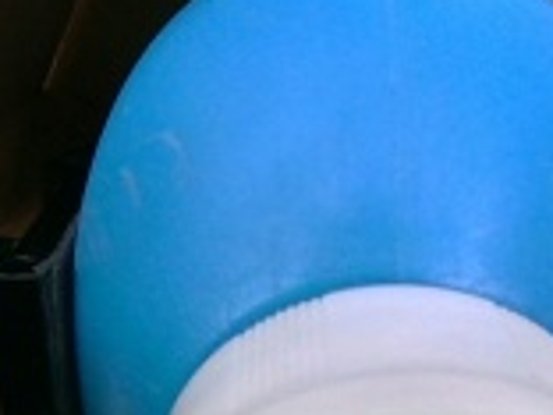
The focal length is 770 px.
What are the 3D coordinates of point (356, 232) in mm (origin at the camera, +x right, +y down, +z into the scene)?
(7, 2, 68)

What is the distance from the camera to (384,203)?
0.226 ft

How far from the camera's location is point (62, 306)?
0.274 ft

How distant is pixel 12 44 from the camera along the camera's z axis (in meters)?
0.17

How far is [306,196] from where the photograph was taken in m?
0.07

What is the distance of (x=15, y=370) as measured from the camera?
0.265 ft

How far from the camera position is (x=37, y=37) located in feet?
0.65

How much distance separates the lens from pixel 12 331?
0.261 feet

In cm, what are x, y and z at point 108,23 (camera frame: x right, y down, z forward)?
(-5.1, -5.6, 23.2)

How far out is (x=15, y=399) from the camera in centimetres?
8.1
